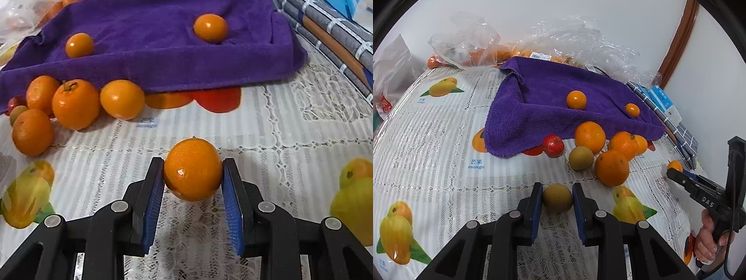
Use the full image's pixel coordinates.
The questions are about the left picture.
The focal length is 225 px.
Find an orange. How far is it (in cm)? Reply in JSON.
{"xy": [193, 175], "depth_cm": 10.2}
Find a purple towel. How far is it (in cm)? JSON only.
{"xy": [160, 38], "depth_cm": 25.5}
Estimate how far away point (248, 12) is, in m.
0.270
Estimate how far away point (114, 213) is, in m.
0.071
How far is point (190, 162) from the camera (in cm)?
10.4
